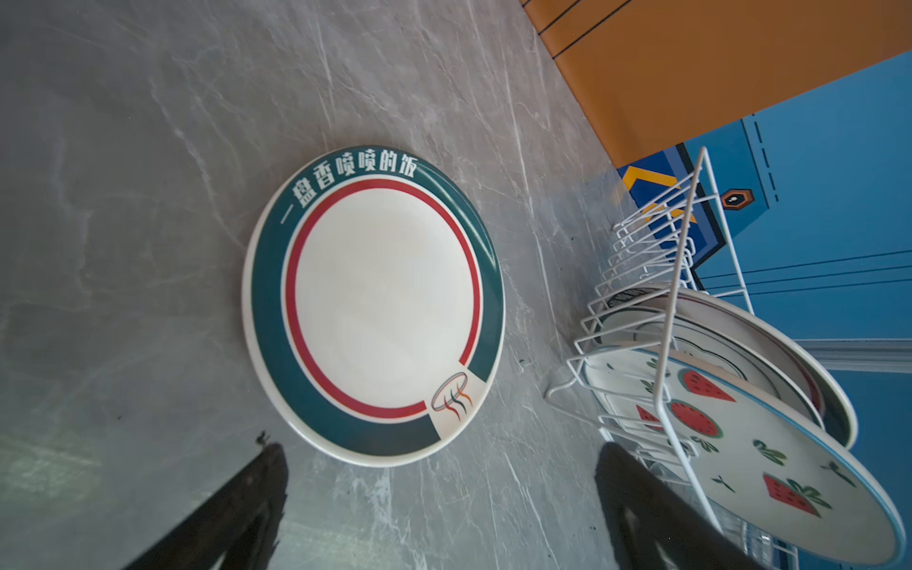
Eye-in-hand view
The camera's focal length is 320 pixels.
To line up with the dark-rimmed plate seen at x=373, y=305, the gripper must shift left.
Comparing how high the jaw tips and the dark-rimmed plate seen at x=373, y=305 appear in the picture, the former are lower.
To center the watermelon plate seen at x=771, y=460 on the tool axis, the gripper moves 246 millimeters to the right and 132 millimeters down.
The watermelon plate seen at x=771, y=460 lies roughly 294 millimeters from the fingertips.
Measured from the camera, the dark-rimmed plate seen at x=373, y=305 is 200 millimeters away.
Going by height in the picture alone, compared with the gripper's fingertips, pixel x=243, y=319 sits higher.
